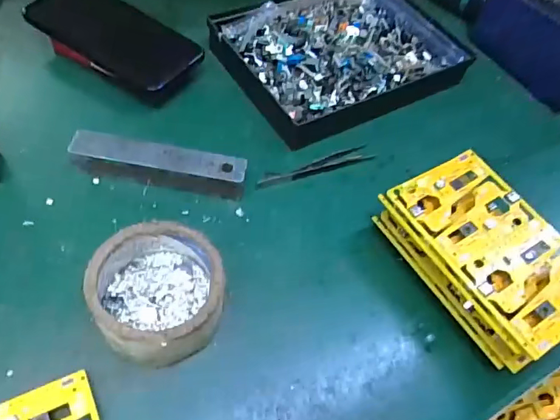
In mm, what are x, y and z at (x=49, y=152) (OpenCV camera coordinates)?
(-194, -48, 408)

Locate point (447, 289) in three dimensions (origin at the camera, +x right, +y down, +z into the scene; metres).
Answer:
(0.122, 0.058, 0.352)

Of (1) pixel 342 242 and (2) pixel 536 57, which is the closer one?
(1) pixel 342 242

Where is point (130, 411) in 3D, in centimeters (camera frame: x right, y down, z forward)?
(-9.4, 12.6, 30.4)

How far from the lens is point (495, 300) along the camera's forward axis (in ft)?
1.042

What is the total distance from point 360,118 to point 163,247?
0.736 feet

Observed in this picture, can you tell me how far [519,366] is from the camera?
0.320m

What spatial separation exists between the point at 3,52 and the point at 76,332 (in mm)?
306

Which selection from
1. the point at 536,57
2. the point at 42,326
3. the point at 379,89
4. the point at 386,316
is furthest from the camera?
the point at 536,57

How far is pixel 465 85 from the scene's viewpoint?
0.514 meters

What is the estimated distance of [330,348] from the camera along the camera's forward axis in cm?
34.2

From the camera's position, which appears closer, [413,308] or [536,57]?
[413,308]

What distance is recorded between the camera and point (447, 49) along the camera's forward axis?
0.516 meters

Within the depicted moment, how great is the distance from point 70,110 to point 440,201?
0.328m

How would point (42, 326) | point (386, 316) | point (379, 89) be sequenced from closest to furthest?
point (42, 326), point (386, 316), point (379, 89)

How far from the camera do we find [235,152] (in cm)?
43.5

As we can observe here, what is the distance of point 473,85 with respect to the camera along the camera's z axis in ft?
1.694

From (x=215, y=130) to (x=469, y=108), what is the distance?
0.257 metres

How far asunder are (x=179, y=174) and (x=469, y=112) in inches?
11.79

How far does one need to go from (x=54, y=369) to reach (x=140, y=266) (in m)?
0.085

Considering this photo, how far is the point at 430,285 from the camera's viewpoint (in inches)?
14.23

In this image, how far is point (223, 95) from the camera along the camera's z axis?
47.4 centimetres

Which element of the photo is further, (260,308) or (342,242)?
(342,242)
